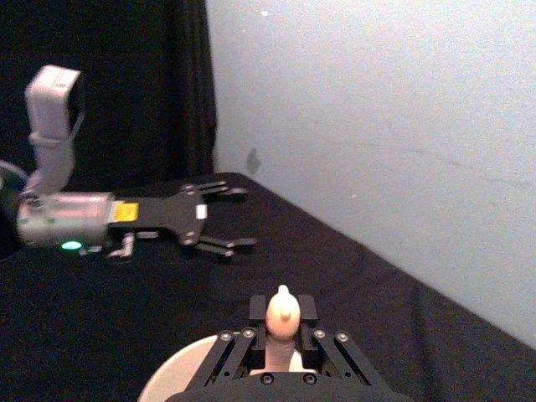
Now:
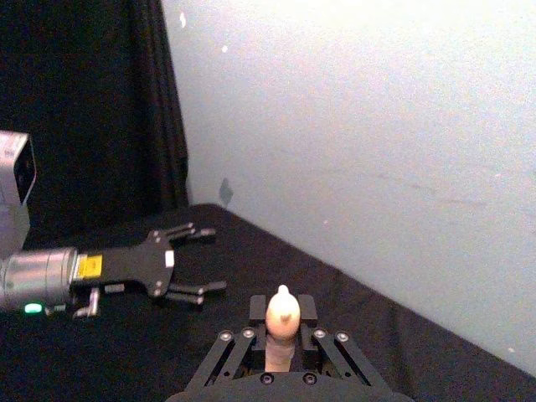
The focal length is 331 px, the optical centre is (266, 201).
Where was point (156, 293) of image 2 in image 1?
[187, 242]
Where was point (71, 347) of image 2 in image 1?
[101, 290]
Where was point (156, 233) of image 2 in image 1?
[189, 187]
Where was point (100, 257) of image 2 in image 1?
[135, 204]
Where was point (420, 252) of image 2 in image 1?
[450, 231]
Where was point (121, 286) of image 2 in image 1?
[154, 233]
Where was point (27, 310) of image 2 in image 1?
[65, 246]
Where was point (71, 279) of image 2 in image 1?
[108, 222]
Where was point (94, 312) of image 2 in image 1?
[127, 254]
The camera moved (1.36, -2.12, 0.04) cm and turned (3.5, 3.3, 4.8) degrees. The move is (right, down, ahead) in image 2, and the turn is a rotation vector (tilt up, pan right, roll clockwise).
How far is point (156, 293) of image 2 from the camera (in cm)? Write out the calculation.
Same point in image 1: (187, 242)
Lens distortion: small
Without the rotation = (187, 242) rotated by (-3.5, -3.3, -4.8) degrees = (170, 271)
Parallax in y = 271 - 293 = -22 px
Pixels from centre = 271 - 201 = 70 px
Depth = (focal length · move down - pixels from centre · move ahead) / parallax = (331 · (-2.12) - 70 · 0.04) / (-22) = (-701.72 - 2.8) / (-22) = -704.52 / (-22) = 32.0 cm
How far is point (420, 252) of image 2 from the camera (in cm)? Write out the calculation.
Same point in image 1: (450, 231)
Lens distortion: small
Without the rotation = (450, 231) rotated by (-3.5, -3.3, -4.8) degrees = (429, 236)
Parallax in y = 236 - 252 = -16 px
Pixels from centre = 236 - 201 = 35 px
Depth = (focal length · move down - pixels from centre · move ahead) / parallax = (331 · (-2.12) - 35 · 0.04) / (-16) = (-701.72 - 1.4) / (-16) = -703.12 / (-16) = 43.9 cm
